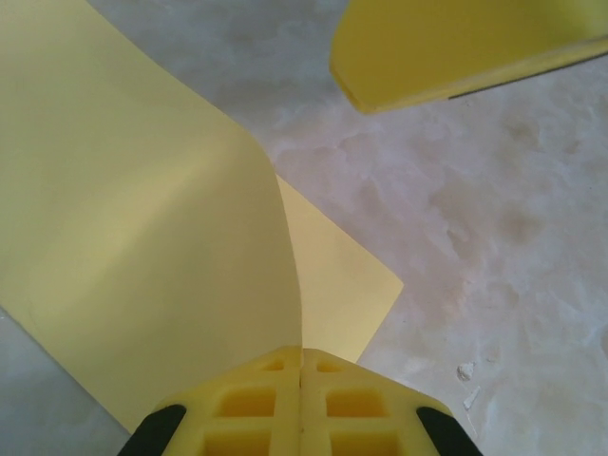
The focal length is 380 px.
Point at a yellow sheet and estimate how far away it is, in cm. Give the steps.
Location: (148, 268)
Edge pixels: (30, 333), (234, 123)
Size in pixels = √((234 − 30)² + (333 − 123)²) = 293 px
Actual size ≈ 10.2 cm
Distance = focal length × actual size ÷ size in pixels = 380 × 10.2 ÷ 293 = 13.2 cm
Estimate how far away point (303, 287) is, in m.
0.14
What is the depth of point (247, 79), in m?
0.17
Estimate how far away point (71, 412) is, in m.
0.10
